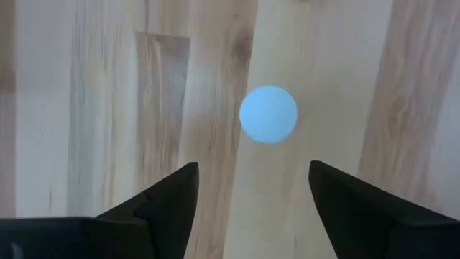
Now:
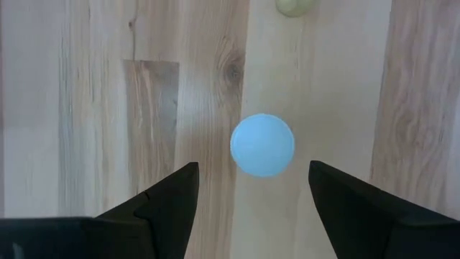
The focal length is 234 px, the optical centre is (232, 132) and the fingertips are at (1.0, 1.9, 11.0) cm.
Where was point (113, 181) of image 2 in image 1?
[121, 149]
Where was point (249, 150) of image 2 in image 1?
[254, 120]
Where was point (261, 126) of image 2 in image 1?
[268, 96]
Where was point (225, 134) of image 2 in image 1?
[230, 109]
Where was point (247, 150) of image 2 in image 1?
[253, 120]
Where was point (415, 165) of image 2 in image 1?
[403, 148]
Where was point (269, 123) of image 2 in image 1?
[275, 94]
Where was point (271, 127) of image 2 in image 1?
[276, 98]
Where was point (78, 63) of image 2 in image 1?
[91, 31]
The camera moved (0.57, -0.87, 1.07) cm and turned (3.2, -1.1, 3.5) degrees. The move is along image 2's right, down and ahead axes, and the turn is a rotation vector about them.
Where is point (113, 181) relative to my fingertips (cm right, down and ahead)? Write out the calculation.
In image 1: (121, 149)
Lens distortion: small
With the camera's turn undone = (121, 149) rotated by (-3.2, 1.1, -3.5) degrees = (127, 169)
Disparity in x = 127 - 113 = 14 px
Pixels from centre = 127 - 232 = -105 px
Depth = (focal length · move right - pixels from centre · move ahead) / disparity = (234 · 0.57 - (-105) · 1.07) / 14 = (133.38 - (-112.35)) / 14 = 245.73 / 14 = 17.6 cm
Right of the camera = (x - centre x) · depth / focal length = (113 - 232) · 17.6 / 234 = -9.0 cm
Down from the camera = (y - centre y) · depth / focal length = (181 - 132) · 17.6 / 234 = 3.7 cm
Offset = (right, down, depth) - fingertips = (-9.0, 3.7, 17.6) - (1.0, 1.9, 11.0) = (-10.0, 1.8, 6.6) cm
Between the fingers? no
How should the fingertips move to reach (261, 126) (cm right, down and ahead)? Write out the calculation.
In image 1: (268, 96)
Lens distortion: small
With the camera's turn undone = (268, 96) rotated by (-3.2, 1.1, -3.5) degrees = (270, 107)
Disparity in y = 107 - 126 = -19 px
Pixels from centre = 107 - 132 = -25 px
Depth = (focal length · move down - pixels from centre · move ahead) / disparity = (234 · (-0.87) - (-25) · 1.07) / (-19) = (-203.58 - (-26.75)) / (-19) = -176.83 / (-19) = 9.3 cm
Right of the camera = (x - centre x) · depth / focal length = (261 - 232) · 9.3 / 234 = 1.2 cm
Down from the camera = (y - centre y) · depth / focal length = (126 - 132) · 9.3 / 234 = -0.2 cm
Offset = (right, down, depth) - fingertips = (1.2, -0.2, 9.3) - (1.0, 1.9, 11.0) = (0.2, -2.1, -1.7) cm
Between the fingers? no
